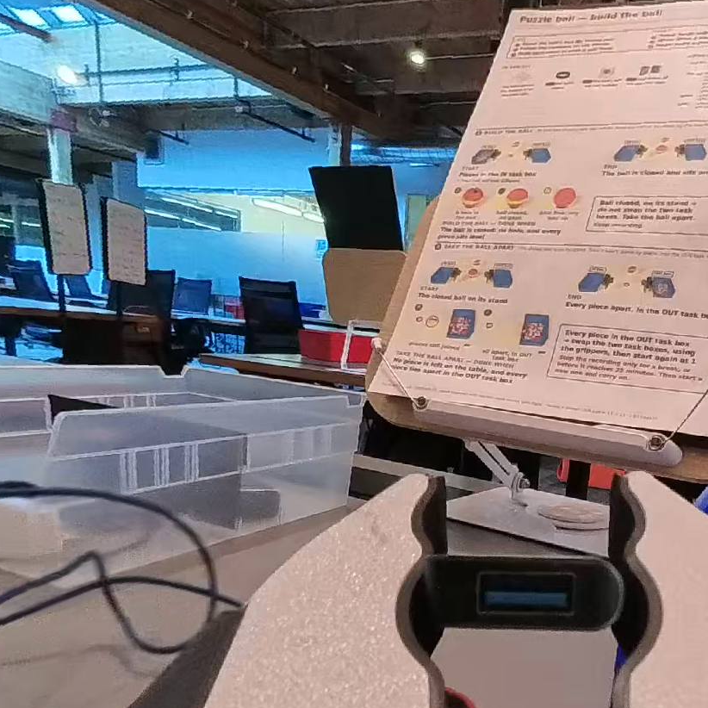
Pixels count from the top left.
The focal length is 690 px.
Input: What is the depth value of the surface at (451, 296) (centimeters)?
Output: 60.5 cm
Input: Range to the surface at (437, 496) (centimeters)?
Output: 11.7 cm
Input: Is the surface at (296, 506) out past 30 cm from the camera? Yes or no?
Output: Yes
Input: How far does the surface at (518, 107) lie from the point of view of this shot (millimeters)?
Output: 686 mm
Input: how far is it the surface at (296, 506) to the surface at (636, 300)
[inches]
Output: 12.4 in
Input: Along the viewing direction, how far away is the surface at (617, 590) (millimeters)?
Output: 91 mm
